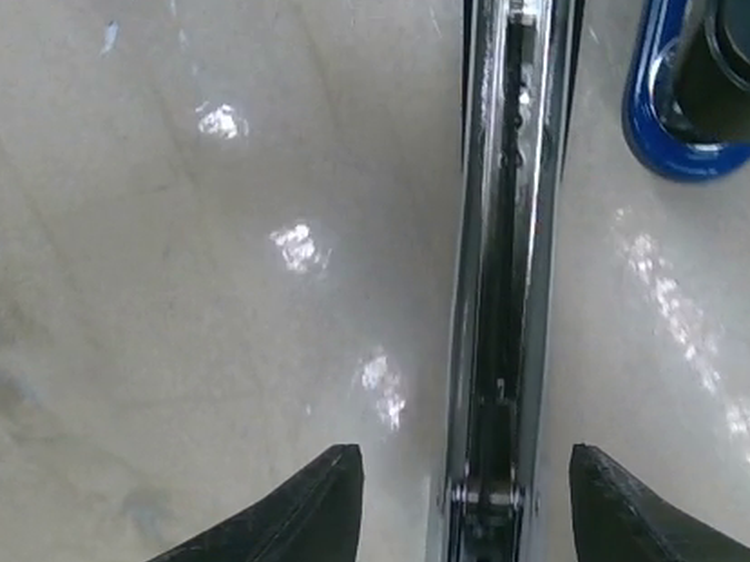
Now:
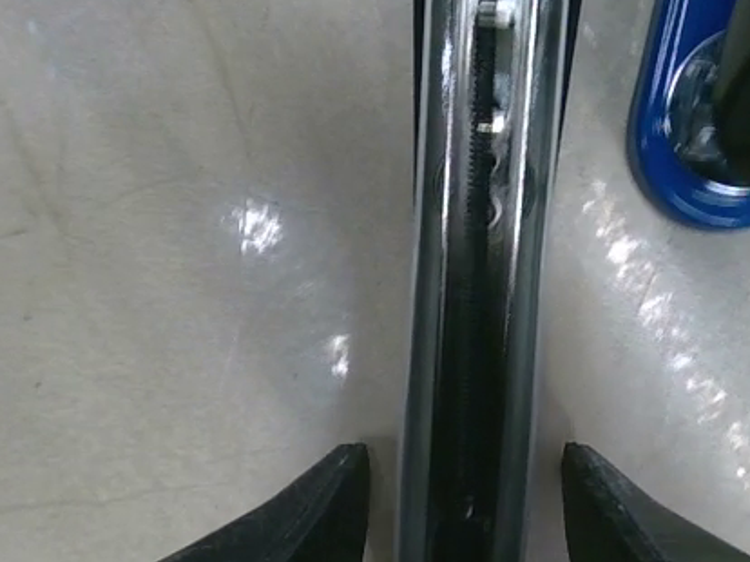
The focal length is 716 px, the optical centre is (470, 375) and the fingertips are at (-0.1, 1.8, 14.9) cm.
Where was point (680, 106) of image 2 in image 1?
[661, 86]
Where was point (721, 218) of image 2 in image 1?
[695, 170]
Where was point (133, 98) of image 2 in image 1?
[253, 87]
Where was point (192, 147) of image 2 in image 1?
[295, 123]
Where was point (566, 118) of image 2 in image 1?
[574, 96]
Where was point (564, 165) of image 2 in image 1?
[574, 134]
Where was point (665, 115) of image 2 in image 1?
[650, 94]
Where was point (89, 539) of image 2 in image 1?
[204, 429]
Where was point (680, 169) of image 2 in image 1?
[664, 136]
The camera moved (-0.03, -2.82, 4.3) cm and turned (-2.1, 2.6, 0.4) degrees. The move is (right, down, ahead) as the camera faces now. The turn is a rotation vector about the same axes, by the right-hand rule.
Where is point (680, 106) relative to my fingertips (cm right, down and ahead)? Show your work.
Same point in image 1: (661, 86)
Lens distortion: small
Without the rotation = (661, 86) rotated by (2.1, -2.6, -0.4) degrees = (627, 57)
Shift in x = 627 - 680 = -53 px
Pixels from centre = 627 - 470 = 157 px
Depth = (focal length * move right - pixels from centre * move ahead) / shift = (716 * (-0.03) - 157 * 4.3) / (-53) = (-21.48 - 675.1) / (-53) = -696.58 / (-53) = 13.1 cm
Right of the camera = (x - centre x) * depth / focal length = (680 - 470) * 13.1 / 716 = 3.8 cm
Down from the camera = (y - centre y) * depth / focal length = (106 - 375) * 13.1 / 716 = -4.9 cm
Offset = (right, down, depth) - fingertips = (3.8, -4.9, 13.1) - (-0.1, 1.8, 14.9) = (3.9, -6.7, -1.8) cm
If I closed now, would that point be between the fingertips? no
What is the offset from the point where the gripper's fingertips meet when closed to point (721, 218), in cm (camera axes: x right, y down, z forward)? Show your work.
Same point in image 1: (695, 170)
Lens distortion: small
Without the rotation = (695, 170) rotated by (2.1, -2.6, -0.4) degrees = (661, 143)
Shift in y = 143 - 218 = -75 px
Pixels from centre = 143 - 375 = -232 px
Depth = (focal length * move down - pixels from centre * move ahead) / shift = (716 * (-2.82) - (-232) * 4.3) / (-75) = (-2019.12 - (-997.6)) / (-75) = -1021.52 / (-75) = 13.6 cm
Right of the camera = (x - centre x) * depth / focal length = (721 - 470) * 13.6 / 716 = 4.8 cm
Down from the camera = (y - centre y) * depth / focal length = (218 - 375) * 13.6 / 716 = -3.0 cm
Offset = (right, down, depth) - fingertips = (4.8, -3.0, 13.6) - (-0.1, 1.8, 14.9) = (4.9, -4.8, -1.3) cm
If I closed now, would that point be between the fingertips? no
